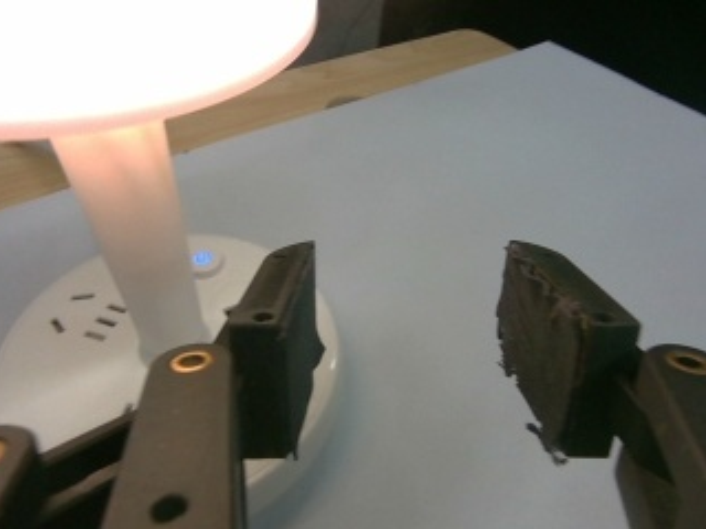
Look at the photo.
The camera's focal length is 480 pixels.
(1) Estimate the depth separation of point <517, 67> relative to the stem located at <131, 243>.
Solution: Point <517, 67> sits deeper in the scene than the stem located at <131, 243>, by 32.2 cm.
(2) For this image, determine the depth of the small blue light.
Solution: In camera coordinates, the small blue light has a depth of 19.3 cm.
